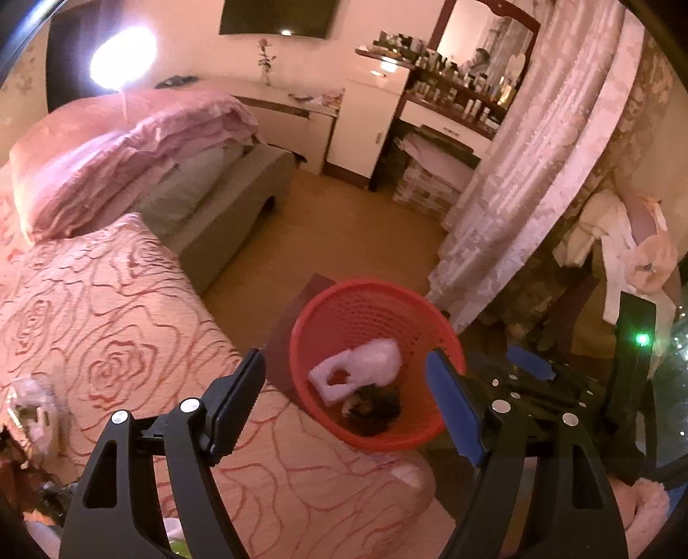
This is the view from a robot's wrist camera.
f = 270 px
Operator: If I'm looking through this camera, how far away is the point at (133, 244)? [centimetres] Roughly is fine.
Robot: Approximately 23 centimetres
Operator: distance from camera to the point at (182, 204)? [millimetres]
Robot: Approximately 658 millimetres
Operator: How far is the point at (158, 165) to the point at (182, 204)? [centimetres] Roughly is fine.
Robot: Approximately 15 centimetres
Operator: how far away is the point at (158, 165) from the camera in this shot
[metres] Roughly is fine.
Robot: Approximately 0.54 metres
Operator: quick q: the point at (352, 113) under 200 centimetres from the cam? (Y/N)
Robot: Y
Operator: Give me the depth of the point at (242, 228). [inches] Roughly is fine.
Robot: Approximately 37 inches
